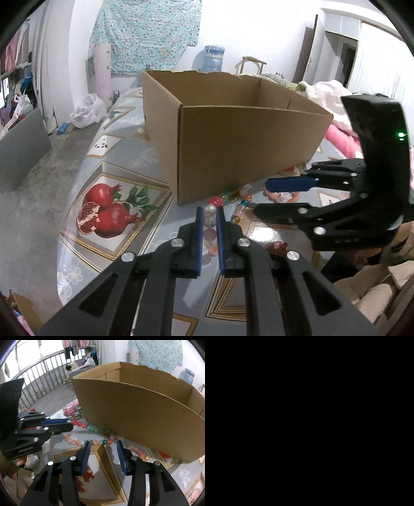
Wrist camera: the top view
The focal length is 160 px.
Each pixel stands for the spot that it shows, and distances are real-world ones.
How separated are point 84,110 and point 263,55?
2.309m

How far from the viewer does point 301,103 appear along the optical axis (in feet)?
0.874

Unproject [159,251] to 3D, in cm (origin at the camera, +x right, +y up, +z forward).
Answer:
(-2.4, -3.9, 7.2)

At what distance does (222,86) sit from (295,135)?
214 millimetres

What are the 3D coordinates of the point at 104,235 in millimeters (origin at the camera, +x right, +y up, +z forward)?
(-104, -62, 129)

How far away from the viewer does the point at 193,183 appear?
0.156 meters

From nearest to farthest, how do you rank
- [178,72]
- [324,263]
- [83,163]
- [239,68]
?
[324,263] → [83,163] → [178,72] → [239,68]

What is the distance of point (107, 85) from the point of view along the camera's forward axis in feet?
4.239

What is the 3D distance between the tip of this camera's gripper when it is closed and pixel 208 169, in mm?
44

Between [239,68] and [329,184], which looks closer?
[329,184]

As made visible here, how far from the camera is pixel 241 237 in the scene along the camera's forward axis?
0.087 meters

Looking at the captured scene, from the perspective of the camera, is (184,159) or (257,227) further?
(257,227)

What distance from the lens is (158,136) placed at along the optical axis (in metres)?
0.185

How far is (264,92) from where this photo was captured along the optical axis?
1.133 ft

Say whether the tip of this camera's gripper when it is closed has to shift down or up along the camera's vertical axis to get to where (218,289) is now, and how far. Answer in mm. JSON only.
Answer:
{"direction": "down", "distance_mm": 68}

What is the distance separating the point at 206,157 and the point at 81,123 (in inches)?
59.37

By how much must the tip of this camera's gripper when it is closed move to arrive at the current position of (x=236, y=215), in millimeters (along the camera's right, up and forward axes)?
(34, -12, 42)

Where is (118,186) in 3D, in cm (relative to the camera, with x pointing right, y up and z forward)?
(-11.0, -1.5, 17.6)

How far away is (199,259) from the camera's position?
73mm

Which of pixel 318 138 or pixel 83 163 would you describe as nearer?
pixel 83 163

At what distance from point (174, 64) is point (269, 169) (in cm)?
194.2

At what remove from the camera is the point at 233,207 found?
0.181 meters

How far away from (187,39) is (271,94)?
1.784 meters

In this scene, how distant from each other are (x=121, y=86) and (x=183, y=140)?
6.545 feet

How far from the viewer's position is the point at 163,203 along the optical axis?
0.171 meters

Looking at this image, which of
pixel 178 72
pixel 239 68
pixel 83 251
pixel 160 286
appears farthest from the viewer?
pixel 239 68

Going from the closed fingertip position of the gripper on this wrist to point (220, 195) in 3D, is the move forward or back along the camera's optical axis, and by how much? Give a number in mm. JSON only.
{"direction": "forward", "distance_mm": 60}
